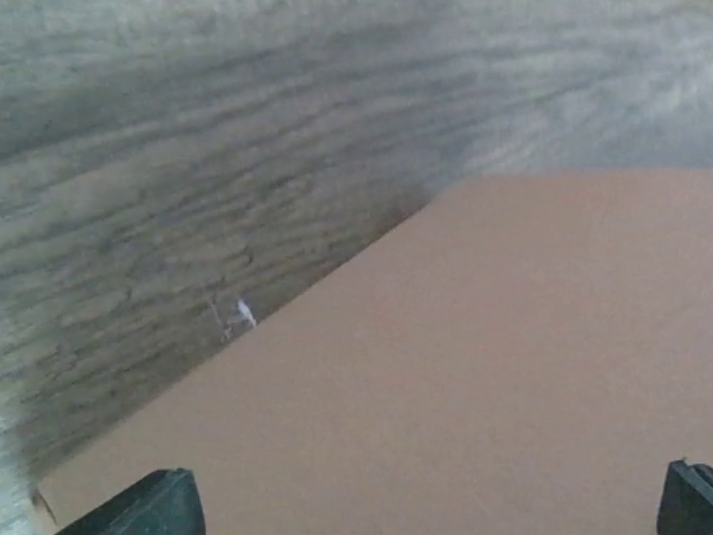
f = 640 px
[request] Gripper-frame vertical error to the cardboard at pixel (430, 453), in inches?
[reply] The gripper should go 1.0 in down.
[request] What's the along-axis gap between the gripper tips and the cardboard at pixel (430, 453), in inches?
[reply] Around 1.6 in to go.
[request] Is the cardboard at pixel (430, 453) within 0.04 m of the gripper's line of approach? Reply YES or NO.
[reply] YES
